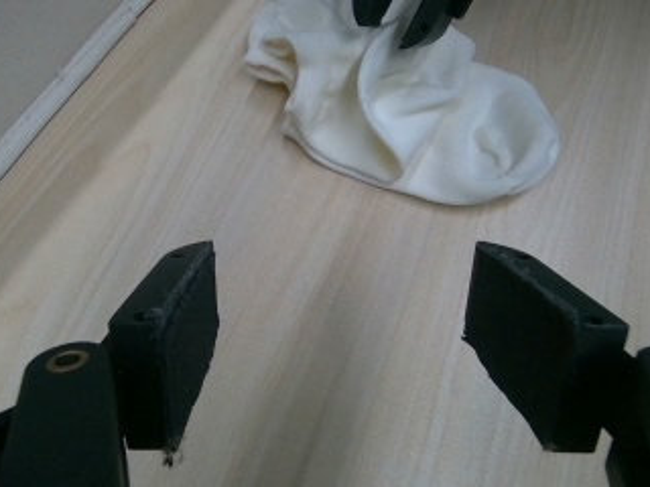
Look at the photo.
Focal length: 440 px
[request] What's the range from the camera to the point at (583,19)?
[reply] The depth is 252 millimetres.
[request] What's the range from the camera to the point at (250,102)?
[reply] The depth is 210 millimetres.
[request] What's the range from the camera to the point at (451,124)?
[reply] The depth is 215 millimetres.
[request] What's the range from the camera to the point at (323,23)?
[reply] The depth is 214 millimetres.
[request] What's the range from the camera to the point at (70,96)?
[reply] The depth is 203 millimetres.
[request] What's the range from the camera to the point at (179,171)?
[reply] The depth is 193 millimetres.
